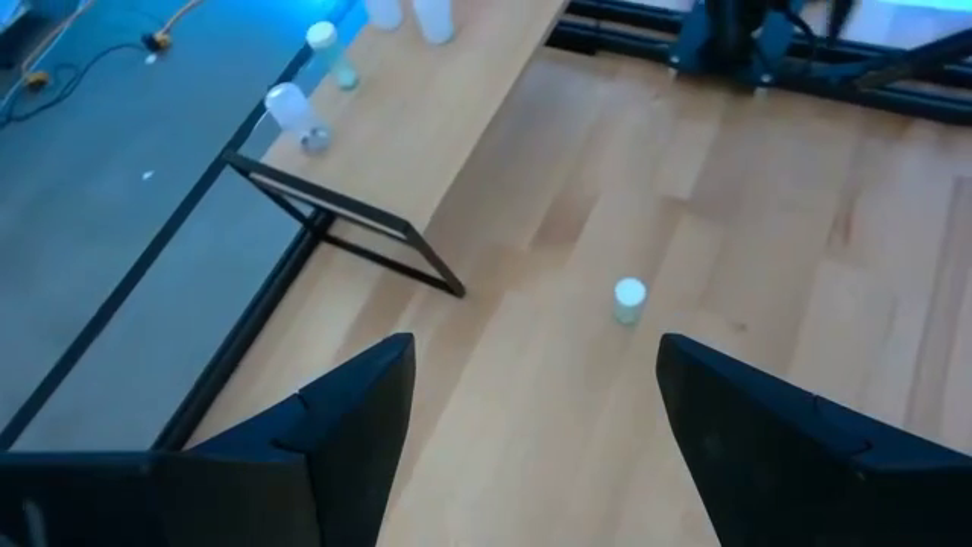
Question: My hand camera: how far up or down to the bottle @ (284, 101) from my aim?
A) 6 cm up
B) 6 cm down
Answer: A

Question: How far do I shift left or right to line up with the bottle @ (284, 101)?
A) 19 cm to the right
B) 19 cm to the left
Answer: B

Question: After a 53 cm push forward along its pointing axis, is the end effector still shy of the bottle @ (284, 101)?
A) No
B) Yes
Answer: A

